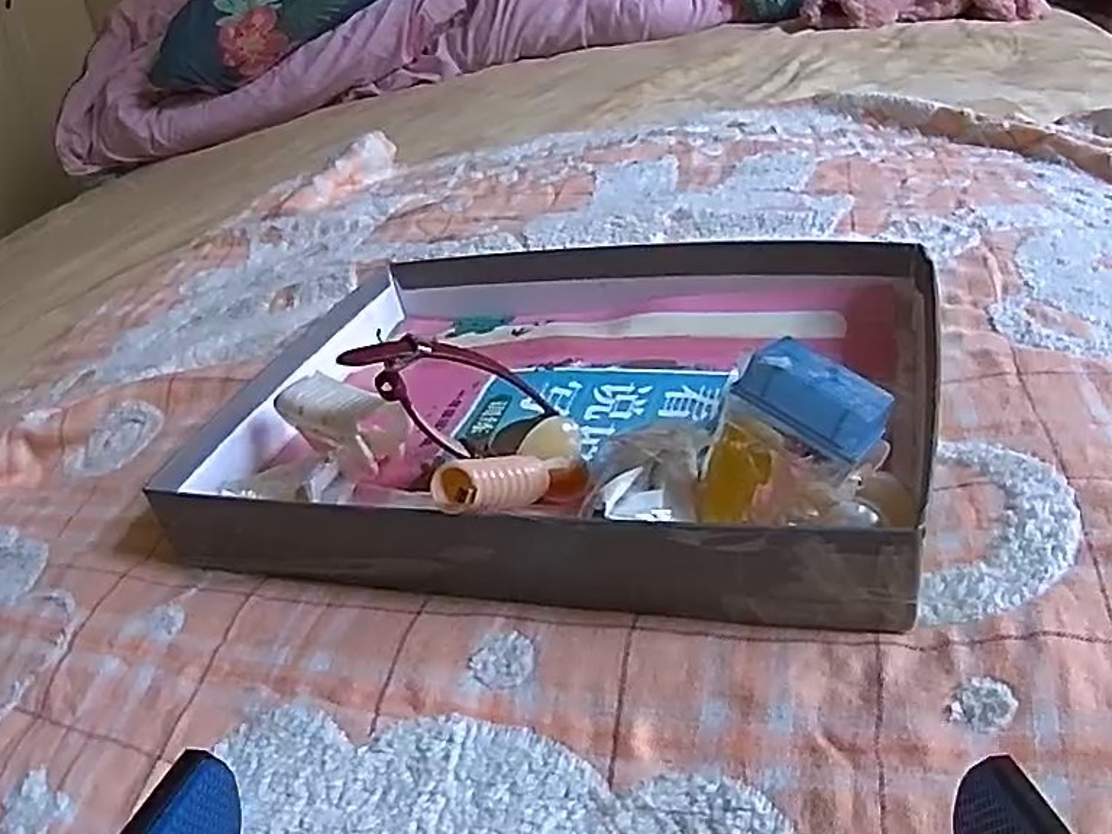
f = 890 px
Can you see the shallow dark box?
Yes.

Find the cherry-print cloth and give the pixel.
I don't see a cherry-print cloth.

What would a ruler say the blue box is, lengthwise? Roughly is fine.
Based on the photo, the length of the blue box is estimated at 5 cm.

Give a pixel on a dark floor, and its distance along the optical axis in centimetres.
The camera can't see the dark floor from here.

